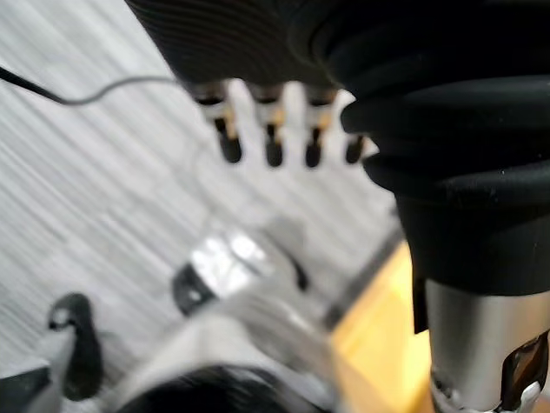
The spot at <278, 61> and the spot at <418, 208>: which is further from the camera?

The spot at <278, 61>.

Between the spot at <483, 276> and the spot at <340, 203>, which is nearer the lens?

The spot at <483, 276>.

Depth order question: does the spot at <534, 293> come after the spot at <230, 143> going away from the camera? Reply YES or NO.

NO.

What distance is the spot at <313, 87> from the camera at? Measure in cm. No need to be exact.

Approximately 12 centimeters.

